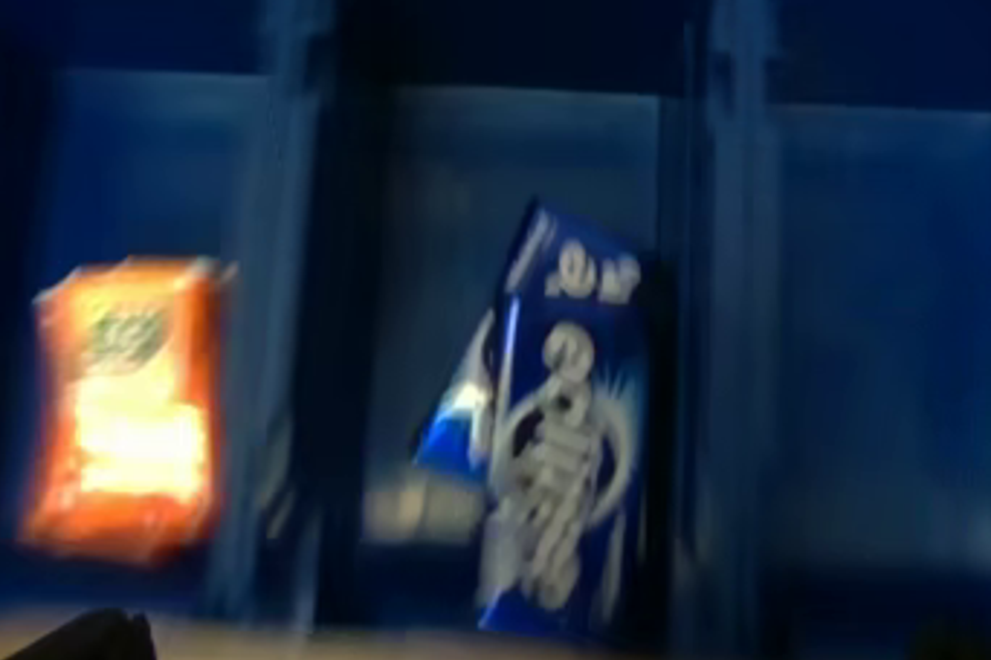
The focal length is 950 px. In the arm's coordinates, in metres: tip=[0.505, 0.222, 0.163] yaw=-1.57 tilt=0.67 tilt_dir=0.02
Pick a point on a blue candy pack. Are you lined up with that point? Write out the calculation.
Blue candy pack: at (560, 412)
Where the gripper would land if it went straight down: (550, 546)
Gap right in the image ≈ 0.002 m
Gap up in the image ≈ 0.033 m
Image right, in the arm's axes = (cos(yaw), sin(yaw)) = (cos(-1.57), sin(-1.57)) = (0.001, -1.000)
Image up, in the arm's axes = (-sin(yaw), cos(yaw)) = (1.000, 0.001)
Move = gap right × image right + gap up × image up = 0.002 × (0.001, -1.000) + 0.033 × (1.000, 0.001) = (0.033, -0.002) m
New position = tip + move = (0.505, 0.222) + (0.033, -0.002) = (0.538, 0.220) m
Length of the move = √(0.033² + (-0.002)²) = 0.033 m
Lined up (within 0.02 m)? 0.033 ≥ 0.02, so no
